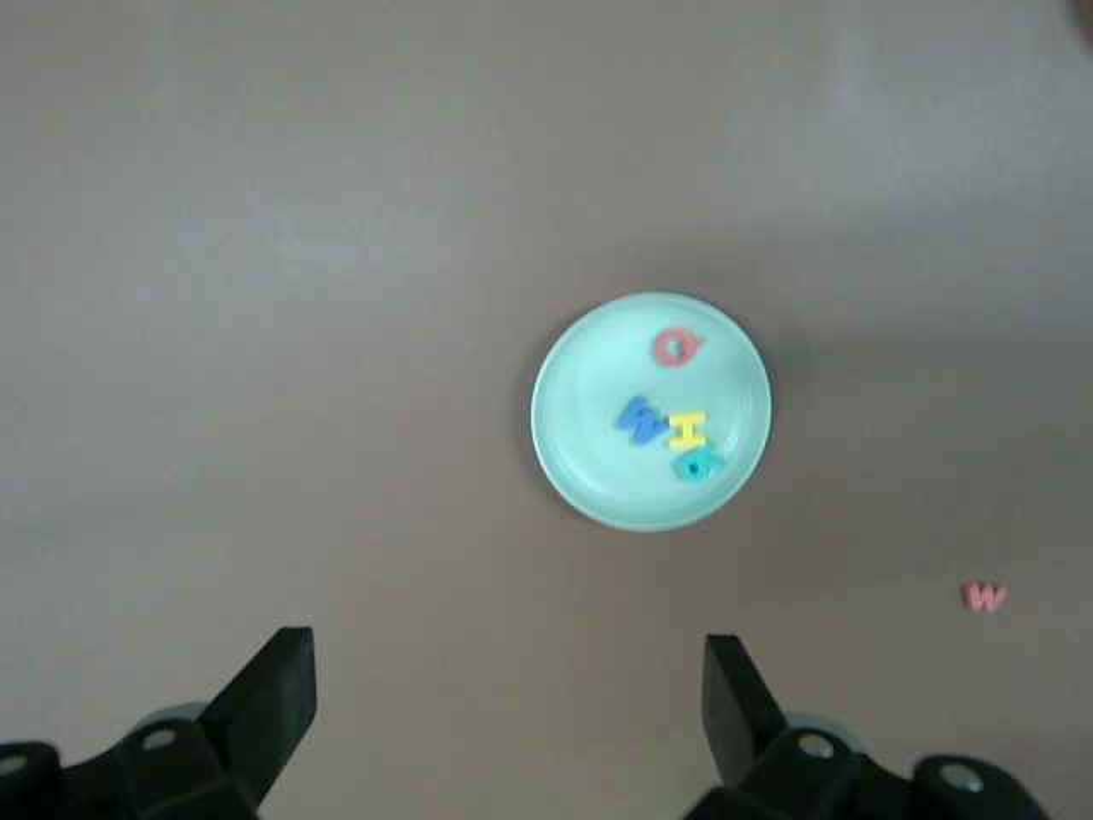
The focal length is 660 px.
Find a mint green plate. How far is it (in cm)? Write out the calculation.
Location: (620, 482)
Edges: (531, 411), (771, 411)
Apparent size = 771 − 531 = 240 px
Physical size ≈ 19.8 cm
Depth = focal length × physical size ÷ apparent size = 660 × 19.8 ÷ 240 = 54.5 cm
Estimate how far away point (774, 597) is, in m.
0.620
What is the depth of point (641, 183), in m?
0.528
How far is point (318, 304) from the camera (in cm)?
54.4
